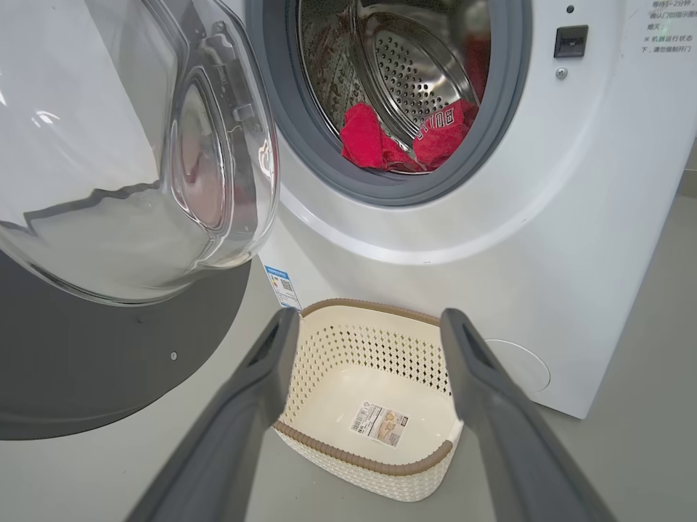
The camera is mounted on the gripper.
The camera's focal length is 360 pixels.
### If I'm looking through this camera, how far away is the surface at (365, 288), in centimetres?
57.6

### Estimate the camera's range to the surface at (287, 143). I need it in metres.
0.526

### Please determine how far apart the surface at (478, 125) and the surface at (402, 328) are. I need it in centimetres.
31.1

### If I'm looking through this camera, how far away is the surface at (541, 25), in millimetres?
286

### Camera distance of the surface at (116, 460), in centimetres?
57.9

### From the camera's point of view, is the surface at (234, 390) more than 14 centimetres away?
No

